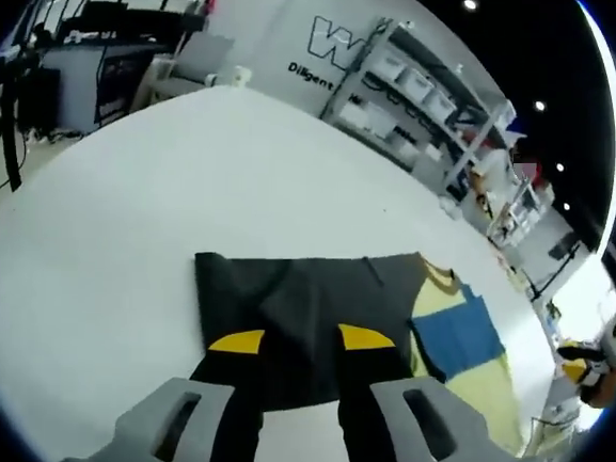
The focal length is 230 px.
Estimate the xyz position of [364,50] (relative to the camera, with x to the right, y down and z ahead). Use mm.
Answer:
(610, -1896, 1778)

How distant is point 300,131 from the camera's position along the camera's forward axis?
584 mm

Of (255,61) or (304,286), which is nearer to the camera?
(304,286)

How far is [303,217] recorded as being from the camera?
0.923 ft

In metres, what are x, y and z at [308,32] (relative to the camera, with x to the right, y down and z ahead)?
(0.012, -2.099, 1.716)

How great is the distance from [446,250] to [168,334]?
60.2cm

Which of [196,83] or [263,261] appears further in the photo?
[196,83]

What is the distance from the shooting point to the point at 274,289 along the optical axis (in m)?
0.178

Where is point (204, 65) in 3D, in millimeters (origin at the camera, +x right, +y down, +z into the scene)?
(-936, -1497, 1491)

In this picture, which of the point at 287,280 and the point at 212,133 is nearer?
the point at 287,280

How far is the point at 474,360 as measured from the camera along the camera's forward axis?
0.766ft

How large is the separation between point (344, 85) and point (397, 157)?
0.957 meters

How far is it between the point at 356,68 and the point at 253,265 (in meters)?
2.455

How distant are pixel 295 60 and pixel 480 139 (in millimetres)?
2236

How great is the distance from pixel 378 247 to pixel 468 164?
10.343 ft

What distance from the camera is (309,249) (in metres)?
0.243

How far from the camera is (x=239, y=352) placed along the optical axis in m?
0.080

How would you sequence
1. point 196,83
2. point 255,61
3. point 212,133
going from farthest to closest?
point 255,61 → point 196,83 → point 212,133

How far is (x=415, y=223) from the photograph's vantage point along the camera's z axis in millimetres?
513

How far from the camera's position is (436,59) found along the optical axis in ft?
4.726

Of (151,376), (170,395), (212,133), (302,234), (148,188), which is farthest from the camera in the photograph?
(212,133)

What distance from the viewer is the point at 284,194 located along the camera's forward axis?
0.298 meters

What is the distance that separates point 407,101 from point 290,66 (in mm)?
1412
